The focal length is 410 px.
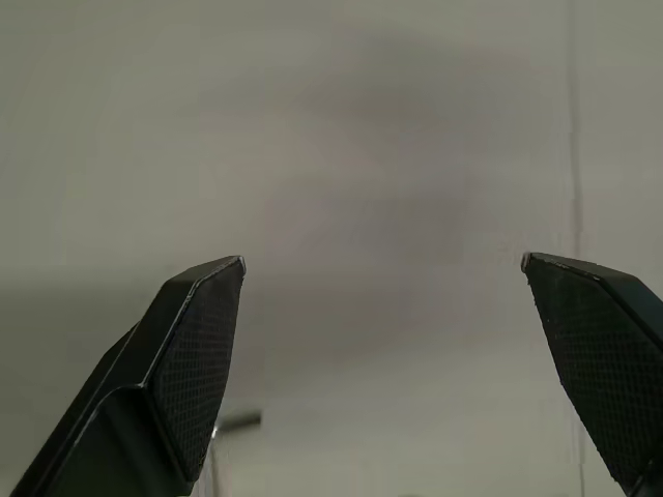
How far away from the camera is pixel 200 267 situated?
90 mm

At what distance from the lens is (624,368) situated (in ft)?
0.215

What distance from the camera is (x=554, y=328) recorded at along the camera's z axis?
0.089 m

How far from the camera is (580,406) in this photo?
0.078 m

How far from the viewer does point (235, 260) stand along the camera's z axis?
0.321 feet

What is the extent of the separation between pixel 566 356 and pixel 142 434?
8.0 cm

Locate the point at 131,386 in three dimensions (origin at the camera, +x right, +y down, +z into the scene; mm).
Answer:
(-27, 19, 55)

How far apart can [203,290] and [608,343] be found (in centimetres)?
7.2

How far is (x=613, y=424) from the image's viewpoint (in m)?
0.068

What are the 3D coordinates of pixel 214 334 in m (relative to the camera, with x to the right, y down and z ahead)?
(-0.022, 0.017, 0.080)

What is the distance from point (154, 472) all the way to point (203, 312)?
0.026 m

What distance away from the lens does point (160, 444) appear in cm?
6.3

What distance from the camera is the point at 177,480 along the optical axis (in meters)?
0.068

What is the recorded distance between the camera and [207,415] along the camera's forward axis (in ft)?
0.246

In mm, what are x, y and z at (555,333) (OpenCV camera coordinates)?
(50, 19, 89)
